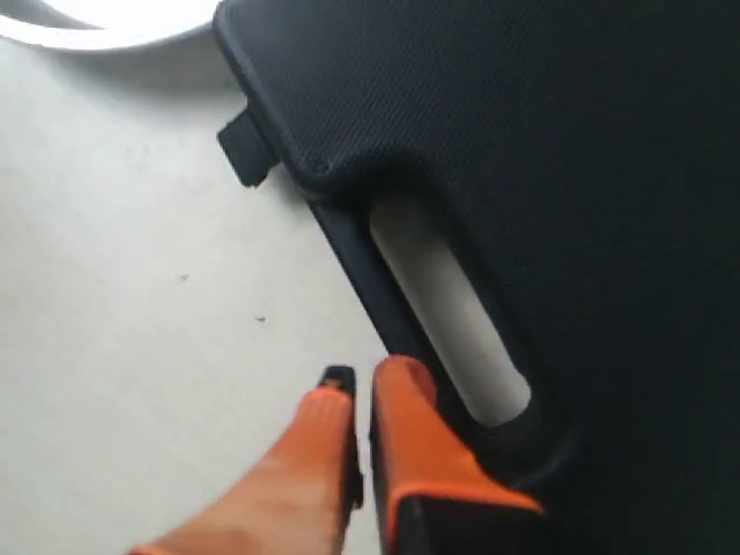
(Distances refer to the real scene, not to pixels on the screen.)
1. Distance, the point at (245, 133) to the point at (692, 428)?
The estimated distance from the point at (692, 428) to the point at (245, 133) is 17.7 cm.
2. Judging from the image, how far is the point at (390, 219) from the point at (334, 236)?
Measured point to point, the point at (390, 219) and the point at (334, 236) are 4.4 cm apart.
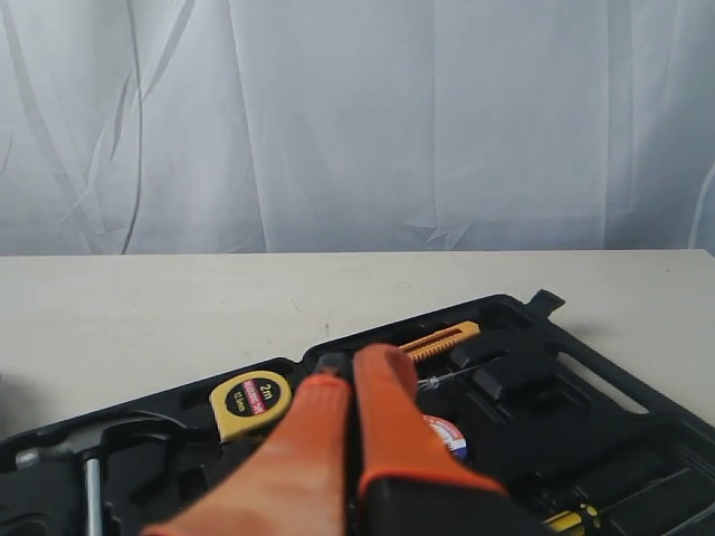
3. Distance, the point at (63, 221) to the point at (476, 334)?
The estimated distance from the point at (476, 334) to the point at (63, 221) is 63.4 cm.
4. Judging from the image, how far is the point at (690, 30) from the point at (265, 269)?
Measured point to point, the point at (690, 30) and the point at (265, 269) are 58.3 cm apart.
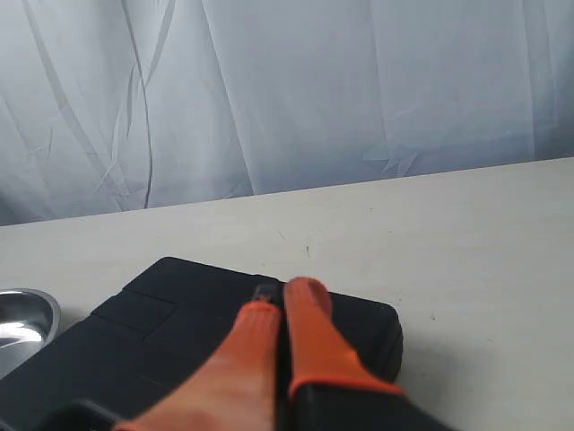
5. Distance, the point at (312, 166) to the point at (458, 109)?
The estimated distance from the point at (458, 109) to the point at (312, 166) is 25.1 cm.
6. Judging from the image, how far is the point at (305, 80) from the point at (381, 358)?
Measured point to point, the point at (305, 80) and the point at (381, 358) are 49.8 cm apart.
